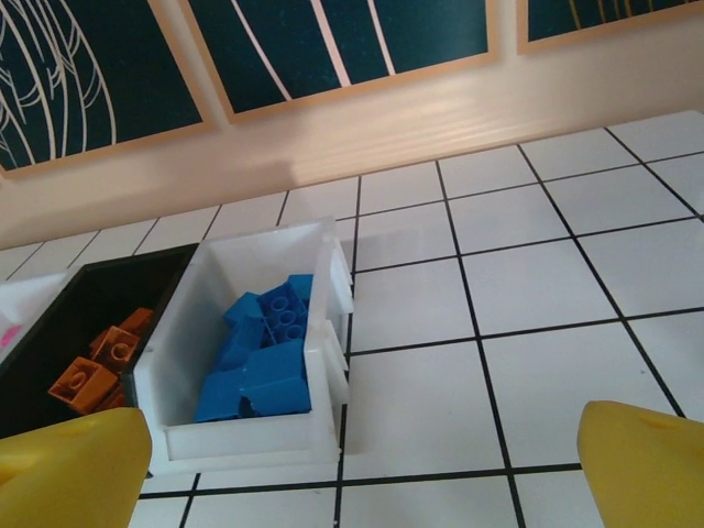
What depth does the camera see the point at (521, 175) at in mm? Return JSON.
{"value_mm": 476}

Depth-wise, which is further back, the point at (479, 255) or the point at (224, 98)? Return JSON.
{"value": "point at (224, 98)"}

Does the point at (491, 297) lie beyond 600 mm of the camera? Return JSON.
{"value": false}

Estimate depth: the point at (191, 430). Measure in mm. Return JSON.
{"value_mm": 262}

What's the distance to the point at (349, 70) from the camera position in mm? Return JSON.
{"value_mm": 501}

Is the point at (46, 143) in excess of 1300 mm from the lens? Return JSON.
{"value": false}

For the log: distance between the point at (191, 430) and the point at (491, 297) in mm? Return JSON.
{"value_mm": 239}

